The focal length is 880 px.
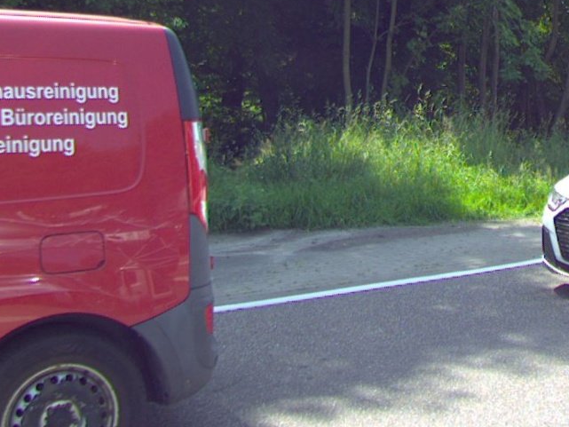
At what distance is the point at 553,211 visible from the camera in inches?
243

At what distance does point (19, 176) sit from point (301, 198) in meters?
6.32

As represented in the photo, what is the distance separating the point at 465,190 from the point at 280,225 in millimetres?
2296

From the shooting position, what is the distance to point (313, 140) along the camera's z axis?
36.9 feet

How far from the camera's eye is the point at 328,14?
63.0 feet

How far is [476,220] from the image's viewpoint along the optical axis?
31.1ft

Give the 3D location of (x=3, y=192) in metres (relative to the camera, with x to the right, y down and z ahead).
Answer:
(-0.97, -0.08, 3.23)

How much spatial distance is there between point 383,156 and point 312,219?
200cm

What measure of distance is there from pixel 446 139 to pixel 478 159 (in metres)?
0.49

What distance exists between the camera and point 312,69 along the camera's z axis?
87.7ft

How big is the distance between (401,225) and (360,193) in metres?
0.72

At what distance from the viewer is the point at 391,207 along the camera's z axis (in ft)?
31.9

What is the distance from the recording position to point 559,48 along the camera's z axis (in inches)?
805

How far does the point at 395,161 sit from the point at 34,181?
774 centimetres

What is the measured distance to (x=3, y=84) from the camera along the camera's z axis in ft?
10.7

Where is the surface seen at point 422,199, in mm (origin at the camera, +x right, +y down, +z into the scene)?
(1557, -147, 9845)

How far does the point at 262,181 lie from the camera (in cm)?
1116

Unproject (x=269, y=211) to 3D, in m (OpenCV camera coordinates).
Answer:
(-0.13, -0.03, 9.40)
